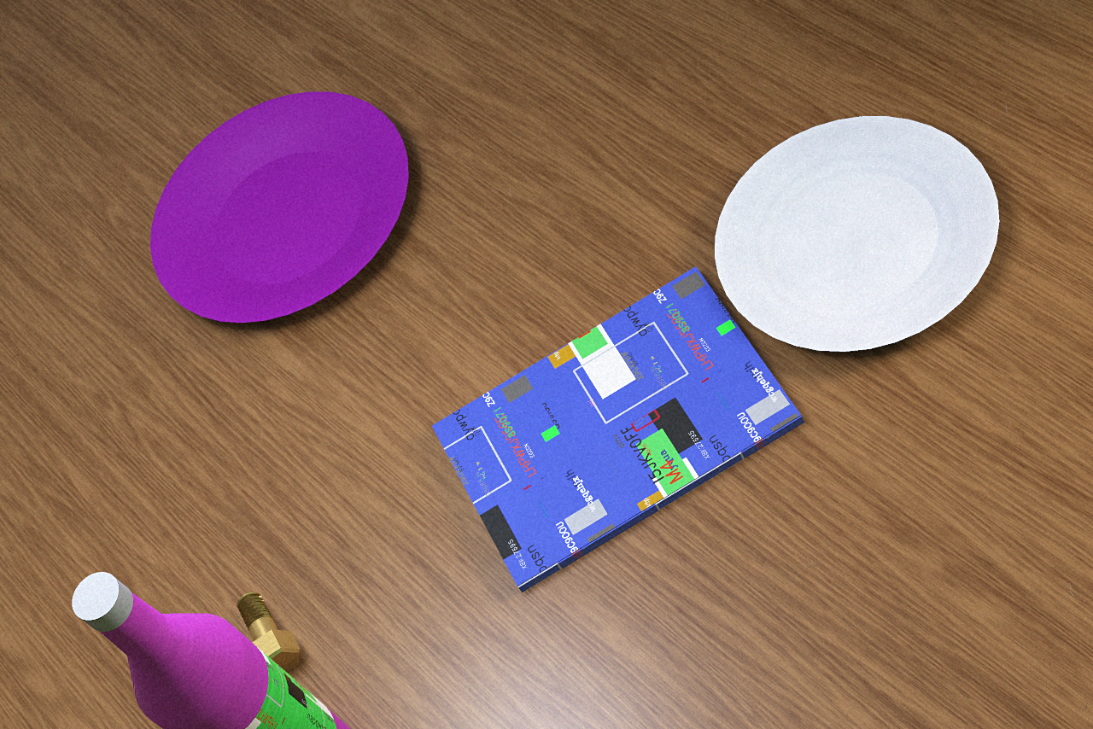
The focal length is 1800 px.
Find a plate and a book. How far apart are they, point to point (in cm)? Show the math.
Plate: at (279, 207), depth ≈ 155.8 cm
Book: at (614, 428), depth ≈ 133.0 cm
Difference across the image ≈ 33.6 cm
Depth difference = 155.8 − 133.0 = 22.8 cm
Distance = √(difference across the image² + depth difference²) = √(33.6² + 22.8²) = 40.6 cm
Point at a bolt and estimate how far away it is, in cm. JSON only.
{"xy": [268, 632], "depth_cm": 130.7}
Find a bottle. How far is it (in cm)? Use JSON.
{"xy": [196, 666], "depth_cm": 109.0}
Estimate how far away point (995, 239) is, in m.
1.30
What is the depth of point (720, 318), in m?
1.35
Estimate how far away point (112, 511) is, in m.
1.45
